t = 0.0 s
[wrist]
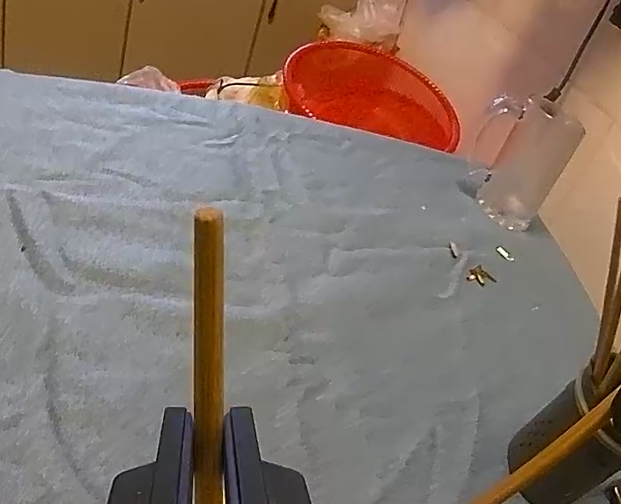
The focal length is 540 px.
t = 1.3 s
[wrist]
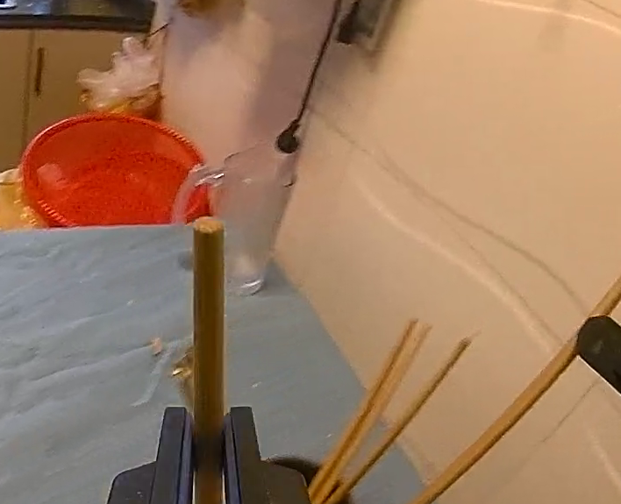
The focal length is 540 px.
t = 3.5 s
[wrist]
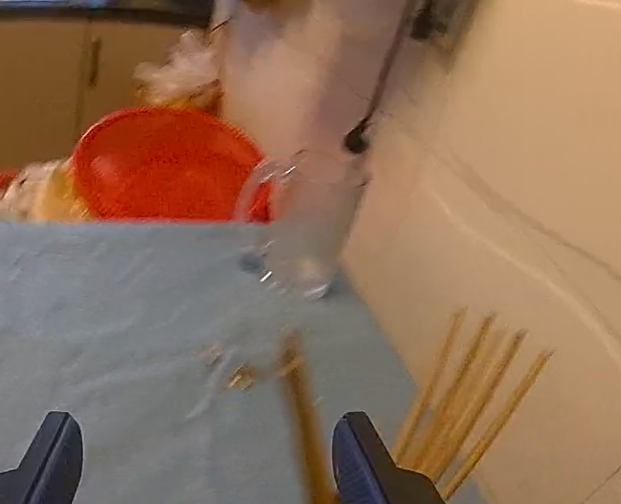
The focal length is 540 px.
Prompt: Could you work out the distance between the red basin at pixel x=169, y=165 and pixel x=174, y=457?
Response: 0.740 meters

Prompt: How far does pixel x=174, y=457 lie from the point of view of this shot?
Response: 0.383 meters

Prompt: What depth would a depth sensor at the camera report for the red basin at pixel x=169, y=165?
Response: 1.023 meters

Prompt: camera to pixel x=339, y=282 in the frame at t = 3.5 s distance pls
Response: 0.649 meters

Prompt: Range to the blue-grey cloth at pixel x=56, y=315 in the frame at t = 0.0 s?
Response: 0.324 meters

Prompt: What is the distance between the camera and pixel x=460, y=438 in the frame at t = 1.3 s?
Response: 0.602 meters

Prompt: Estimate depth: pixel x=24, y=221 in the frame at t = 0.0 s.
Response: 0.372 meters

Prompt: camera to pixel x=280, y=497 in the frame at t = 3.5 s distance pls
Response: 0.385 meters

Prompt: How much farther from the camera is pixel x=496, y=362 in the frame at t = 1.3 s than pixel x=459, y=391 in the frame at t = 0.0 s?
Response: 0.159 meters

